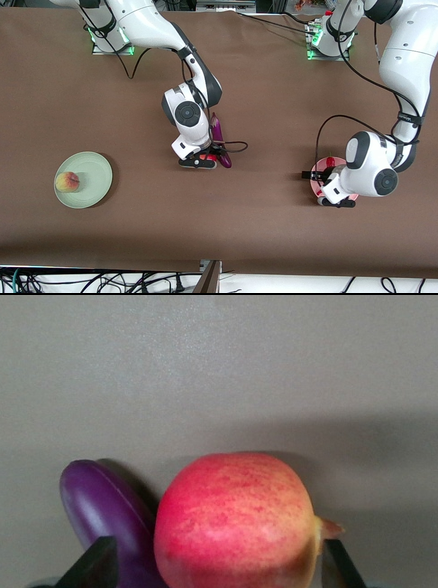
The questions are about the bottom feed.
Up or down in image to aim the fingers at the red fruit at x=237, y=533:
Up.
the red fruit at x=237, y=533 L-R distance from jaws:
0.7 centimeters to the right.
